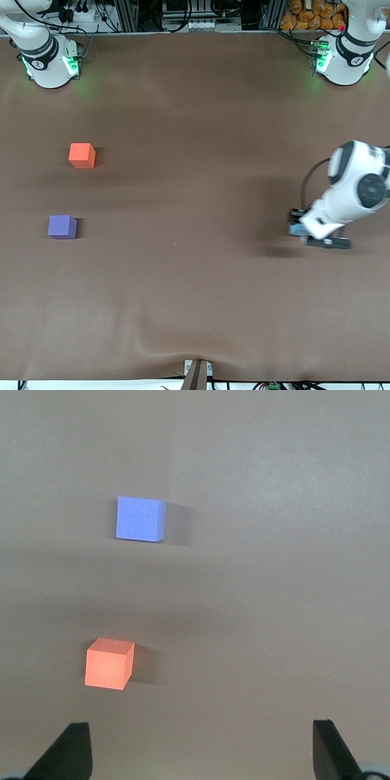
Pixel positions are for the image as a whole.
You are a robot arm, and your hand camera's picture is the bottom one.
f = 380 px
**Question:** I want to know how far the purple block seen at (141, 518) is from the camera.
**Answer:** 0.562 m.

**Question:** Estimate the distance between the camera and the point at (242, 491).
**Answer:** 0.594 m.

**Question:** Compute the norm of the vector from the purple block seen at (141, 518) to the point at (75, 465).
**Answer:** 0.152 m.

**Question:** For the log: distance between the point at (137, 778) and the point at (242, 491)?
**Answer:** 0.555 m.

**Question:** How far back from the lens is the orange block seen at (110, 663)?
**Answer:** 0.612 m.

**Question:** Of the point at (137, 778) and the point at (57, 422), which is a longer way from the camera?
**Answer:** The point at (137, 778).

